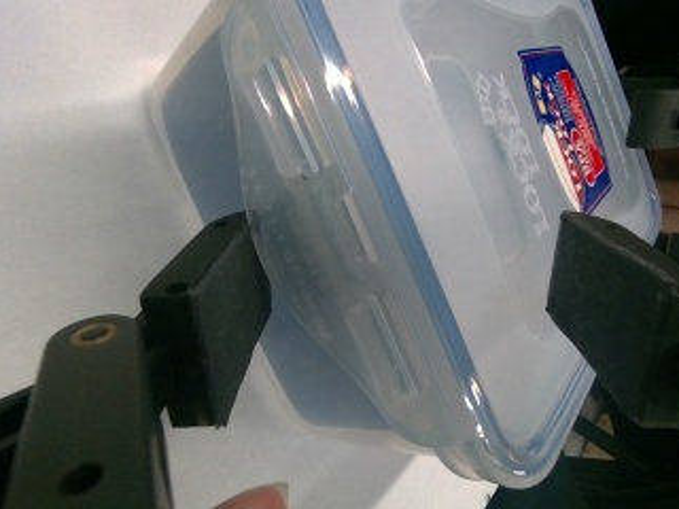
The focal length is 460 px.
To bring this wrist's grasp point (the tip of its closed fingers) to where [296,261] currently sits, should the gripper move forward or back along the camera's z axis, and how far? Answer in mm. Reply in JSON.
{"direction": "back", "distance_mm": 23}

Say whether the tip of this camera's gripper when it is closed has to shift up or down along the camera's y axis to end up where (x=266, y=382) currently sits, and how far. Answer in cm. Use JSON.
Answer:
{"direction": "down", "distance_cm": 3.9}

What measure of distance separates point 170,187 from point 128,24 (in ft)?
0.154

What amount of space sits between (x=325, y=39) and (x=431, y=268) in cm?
3.8

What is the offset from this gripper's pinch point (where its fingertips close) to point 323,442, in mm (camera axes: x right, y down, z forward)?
(-19, 61, 31)

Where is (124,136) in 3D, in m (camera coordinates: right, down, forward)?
(-0.054, -0.030, 0.121)

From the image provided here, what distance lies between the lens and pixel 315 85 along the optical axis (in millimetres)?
68

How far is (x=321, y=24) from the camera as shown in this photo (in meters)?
0.069

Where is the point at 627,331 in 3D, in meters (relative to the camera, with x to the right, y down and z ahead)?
(0.045, 0.012, 0.068)

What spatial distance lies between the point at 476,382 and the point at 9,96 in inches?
4.49

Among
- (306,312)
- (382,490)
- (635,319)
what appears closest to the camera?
(635,319)

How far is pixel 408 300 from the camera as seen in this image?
0.232ft

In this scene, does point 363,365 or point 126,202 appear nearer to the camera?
point 363,365

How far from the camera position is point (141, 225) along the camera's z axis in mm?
119

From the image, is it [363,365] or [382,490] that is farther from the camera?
[382,490]

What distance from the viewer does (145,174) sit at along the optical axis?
122 mm

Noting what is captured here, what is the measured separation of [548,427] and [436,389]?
0.034m

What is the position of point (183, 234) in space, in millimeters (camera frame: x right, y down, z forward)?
(-40, -5, 122)

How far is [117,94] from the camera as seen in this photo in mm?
122

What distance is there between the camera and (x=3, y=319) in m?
0.097

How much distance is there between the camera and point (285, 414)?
132 mm

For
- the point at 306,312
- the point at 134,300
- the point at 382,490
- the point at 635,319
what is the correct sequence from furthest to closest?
the point at 382,490 → the point at 134,300 → the point at 306,312 → the point at 635,319

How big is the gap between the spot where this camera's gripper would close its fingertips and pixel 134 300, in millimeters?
65

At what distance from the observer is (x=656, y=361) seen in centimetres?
6.2

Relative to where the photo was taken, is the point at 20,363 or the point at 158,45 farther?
the point at 158,45

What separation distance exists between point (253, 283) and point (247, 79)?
35 millimetres
